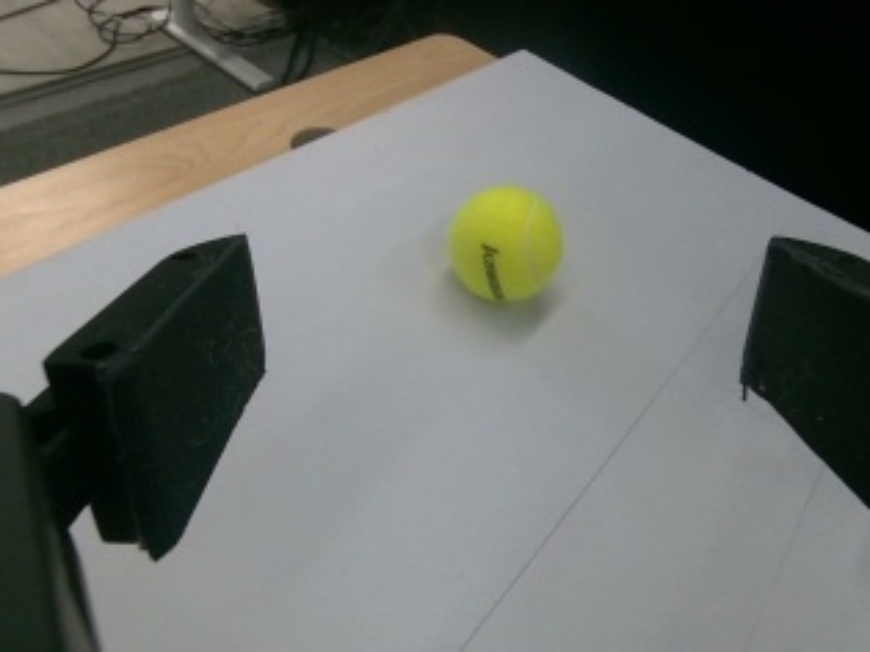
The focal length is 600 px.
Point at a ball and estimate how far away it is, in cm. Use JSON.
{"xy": [509, 244], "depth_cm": 32.1}
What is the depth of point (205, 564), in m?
0.24
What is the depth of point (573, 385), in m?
0.34
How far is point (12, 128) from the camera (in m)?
1.44
